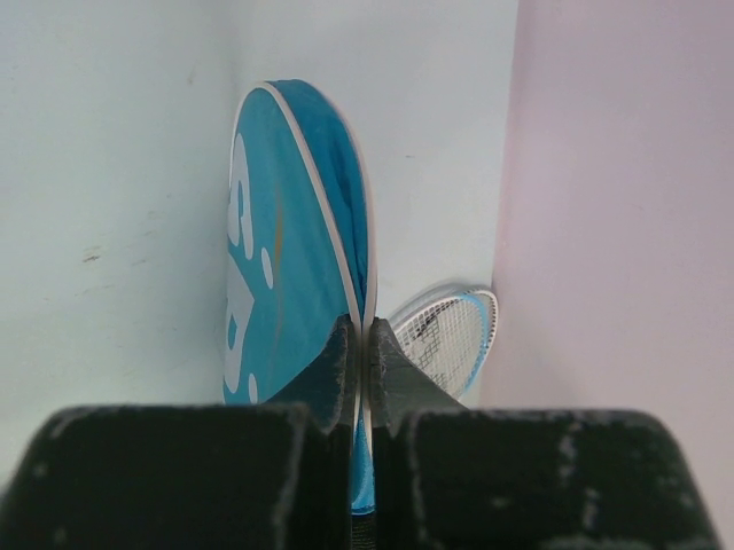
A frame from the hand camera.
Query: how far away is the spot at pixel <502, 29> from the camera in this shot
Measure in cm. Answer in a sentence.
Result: It's 47.8 centimetres away.
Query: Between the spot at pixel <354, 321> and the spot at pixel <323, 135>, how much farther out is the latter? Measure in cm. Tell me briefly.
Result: About 3.2 centimetres.
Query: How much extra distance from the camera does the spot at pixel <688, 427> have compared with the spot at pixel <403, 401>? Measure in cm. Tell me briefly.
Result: Estimated 43.8 centimetres.
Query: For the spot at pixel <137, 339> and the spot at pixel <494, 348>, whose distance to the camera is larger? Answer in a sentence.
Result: The spot at pixel <494, 348> sits farther back.
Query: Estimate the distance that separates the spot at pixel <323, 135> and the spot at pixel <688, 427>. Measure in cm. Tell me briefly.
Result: Straight line: 57.2 centimetres.
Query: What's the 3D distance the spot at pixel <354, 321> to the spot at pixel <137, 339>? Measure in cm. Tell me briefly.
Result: Approximately 24.1 centimetres.
